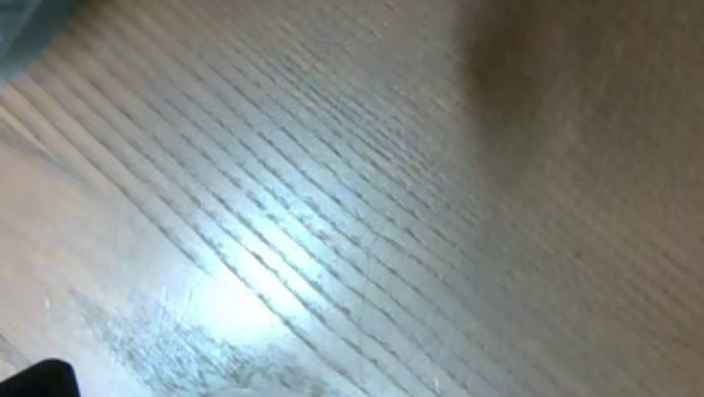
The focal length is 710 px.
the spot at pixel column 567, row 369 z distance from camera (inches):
9
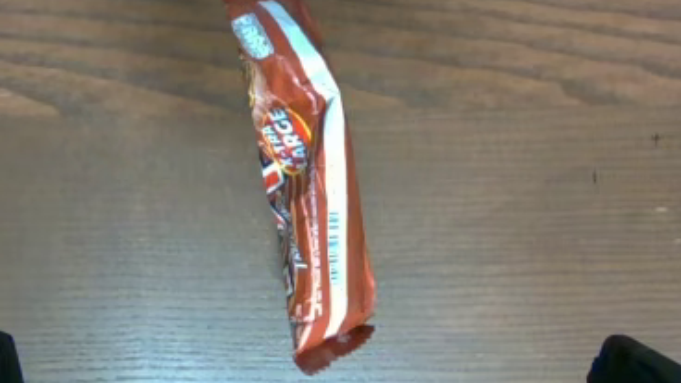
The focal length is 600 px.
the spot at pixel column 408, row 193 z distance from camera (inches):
11
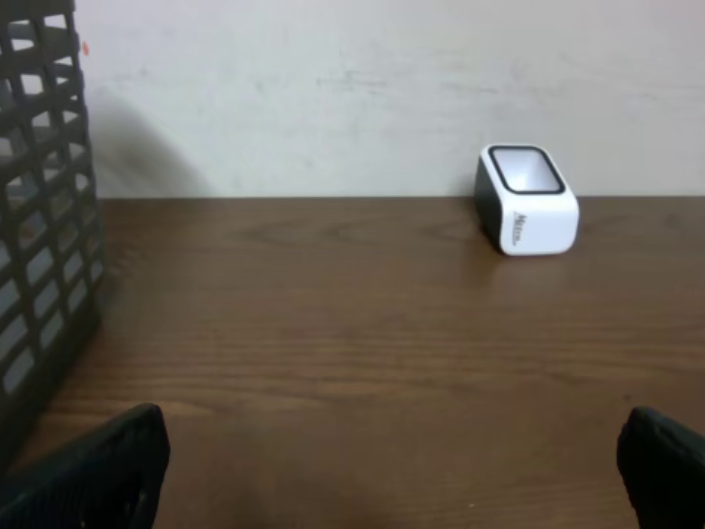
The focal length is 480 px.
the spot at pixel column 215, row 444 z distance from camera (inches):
12
